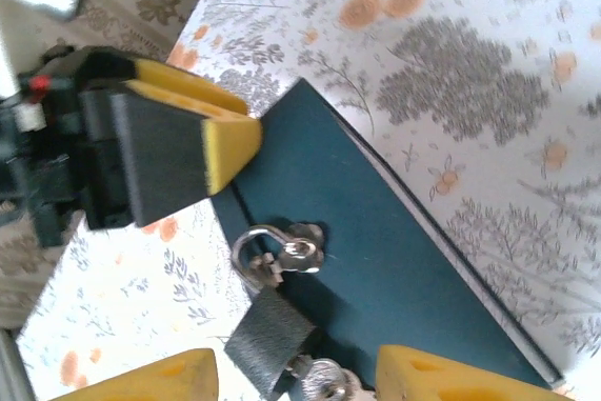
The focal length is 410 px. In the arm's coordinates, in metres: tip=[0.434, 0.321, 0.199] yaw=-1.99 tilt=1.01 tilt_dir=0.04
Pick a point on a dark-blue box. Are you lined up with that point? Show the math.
Dark-blue box: at (395, 262)
Where the gripper would land if lowered vertically: (482, 376)
Gap right in the image ≈ 0.005 m (measured in the arm's xy plane; from this camera angle, the point appears left of the landing spot)
Gap up in the image ≈ 0.036 m
Image right, in the arm's axes = (cos(yaw), sin(yaw)) = (cos(-1.99), sin(-1.99)) = (-0.407, -0.913)
Image up, in the arm's axes = (-sin(yaw), cos(yaw)) = (0.913, -0.407)
Move = gap right × image right + gap up × image up = 0.005 × (-0.407, -0.913) + 0.036 × (0.913, -0.407) = (0.031, -0.019) m
New position = tip + move = (0.434, 0.321) + (0.031, -0.019) = (0.465, 0.302) m
Length of the move = √(0.031² + (-0.019)²) = 0.036 m
Lined up (within 0.02 m)? 0.036 ≥ 0.02, so no
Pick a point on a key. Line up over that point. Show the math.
Key: at (322, 383)
Where the gripper would land if lowered vertically: (482, 376)
Gap right in the image ≈ -0.021 m
Gap up in the image ≈ -0.004 m
Image right, in the arm's axes = (cos(yaw), sin(yaw)) = (cos(-1.99), sin(-1.99)) = (-0.407, -0.913)
Image up, in the arm's axes = (-sin(yaw), cos(yaw)) = (0.913, -0.407)
Move = gap right × image right + gap up × image up = -0.021 × (-0.407, -0.913) + (-0.004) × (0.913, -0.407) = (0.005, 0.021) m
New position = tip + move = (0.434, 0.321) + (0.005, 0.021) = (0.439, 0.342) m
Length of the move = √(0.005² + 0.021²) = 0.022 m
Lined up before moving (within 0.02 m)? 0.022 ≥ 0.02, so no
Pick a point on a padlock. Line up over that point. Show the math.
Padlock: at (271, 344)
Where the gripper would land if lowered vertically: (482, 376)
Gap right in the image ≈ -0.039 m
Gap up in the image ≈ 0.010 m
Image right, in the arm's axes = (cos(yaw), sin(yaw)) = (cos(-1.99), sin(-1.99)) = (-0.407, -0.913)
Image up, in the arm's axes = (-sin(yaw), cos(yaw)) = (0.913, -0.407)
Move = gap right × image right + gap up × image up = -0.039 × (-0.407, -0.913) + 0.010 × (0.913, -0.407) = (0.025, 0.032) m
New position = tip + move = (0.434, 0.321) + (0.025, 0.032) = (0.459, 0.353) m
Length of the move = √(0.025² + 0.032²) = 0.041 m
Lined up before moving (within 0.02 m)? 0.041 ≥ 0.02, so no
